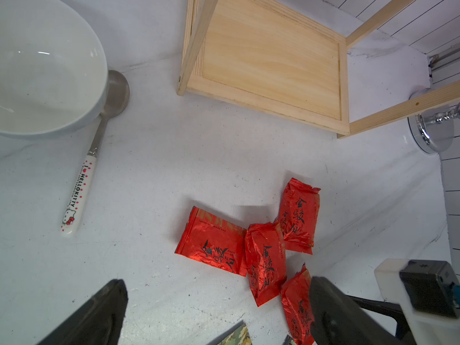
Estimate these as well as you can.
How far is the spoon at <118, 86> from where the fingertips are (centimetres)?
22.0 centimetres from the fingertips.
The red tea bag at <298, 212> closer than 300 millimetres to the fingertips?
yes
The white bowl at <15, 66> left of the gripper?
yes
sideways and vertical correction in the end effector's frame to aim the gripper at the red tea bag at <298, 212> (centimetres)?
You'd move 12.4 centimetres right and 8.1 centimetres down.
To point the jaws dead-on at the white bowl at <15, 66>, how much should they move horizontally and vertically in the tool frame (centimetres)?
The gripper should go 19.4 centimetres left and 9.1 centimetres up.
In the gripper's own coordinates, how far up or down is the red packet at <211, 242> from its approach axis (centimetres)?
The TCP, moving up or down in the gripper's own frame to center on the red packet at <211, 242>, needs to go 8.4 centimetres down.
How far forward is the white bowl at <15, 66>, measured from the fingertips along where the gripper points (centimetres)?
The white bowl at <15, 66> is 15.7 centimetres ahead.
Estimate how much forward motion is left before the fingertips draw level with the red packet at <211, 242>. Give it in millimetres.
The red packet at <211, 242>: 111 millimetres.
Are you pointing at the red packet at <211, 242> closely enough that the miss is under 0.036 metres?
no
